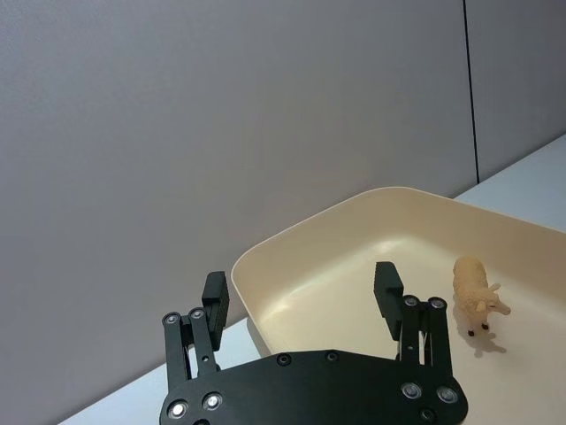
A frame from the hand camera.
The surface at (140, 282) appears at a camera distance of 0.351 m.
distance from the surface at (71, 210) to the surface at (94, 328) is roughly 0.123 m
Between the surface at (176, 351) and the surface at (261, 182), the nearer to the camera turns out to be the surface at (176, 351).
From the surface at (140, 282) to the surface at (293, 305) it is 0.164 m.
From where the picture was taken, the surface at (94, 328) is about 0.343 m away.
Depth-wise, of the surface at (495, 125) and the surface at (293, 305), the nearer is the surface at (293, 305).
